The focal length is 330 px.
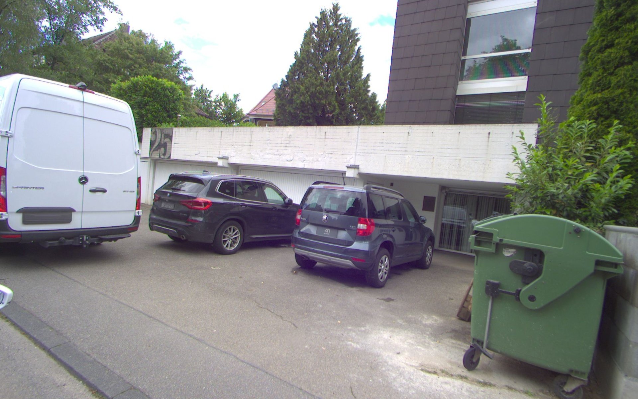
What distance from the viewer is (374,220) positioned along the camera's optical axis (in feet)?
17.6

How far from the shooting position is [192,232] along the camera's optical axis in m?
6.20

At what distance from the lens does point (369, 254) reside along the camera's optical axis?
17.1 feet

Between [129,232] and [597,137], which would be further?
[129,232]

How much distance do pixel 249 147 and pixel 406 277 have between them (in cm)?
750

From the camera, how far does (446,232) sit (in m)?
13.5

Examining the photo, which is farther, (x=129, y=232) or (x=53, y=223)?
(x=129, y=232)

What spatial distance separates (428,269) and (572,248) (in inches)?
205

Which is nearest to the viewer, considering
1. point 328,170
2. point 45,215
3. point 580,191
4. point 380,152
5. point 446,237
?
point 580,191

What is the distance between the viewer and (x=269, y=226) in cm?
792

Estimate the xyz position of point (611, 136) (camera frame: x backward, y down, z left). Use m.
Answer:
(-3.97, -0.84, -3.52)

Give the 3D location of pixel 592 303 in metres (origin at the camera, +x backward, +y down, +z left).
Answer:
(-2.52, 0.70, -2.09)

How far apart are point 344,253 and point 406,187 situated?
6.54 m

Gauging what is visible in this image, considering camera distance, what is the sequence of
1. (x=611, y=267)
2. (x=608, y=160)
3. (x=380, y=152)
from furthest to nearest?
(x=380, y=152)
(x=608, y=160)
(x=611, y=267)

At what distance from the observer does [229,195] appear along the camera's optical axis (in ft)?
22.5

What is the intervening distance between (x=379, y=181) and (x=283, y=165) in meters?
3.29

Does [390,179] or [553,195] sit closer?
[553,195]

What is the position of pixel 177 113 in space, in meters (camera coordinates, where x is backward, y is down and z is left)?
(-15.99, -4.46, 6.99)

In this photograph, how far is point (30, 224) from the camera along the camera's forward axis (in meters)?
4.48

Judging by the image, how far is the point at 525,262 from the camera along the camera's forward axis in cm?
271

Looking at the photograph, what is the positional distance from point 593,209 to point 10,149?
7312 mm

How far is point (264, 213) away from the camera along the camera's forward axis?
7.57m

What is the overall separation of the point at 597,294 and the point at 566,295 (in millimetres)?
212
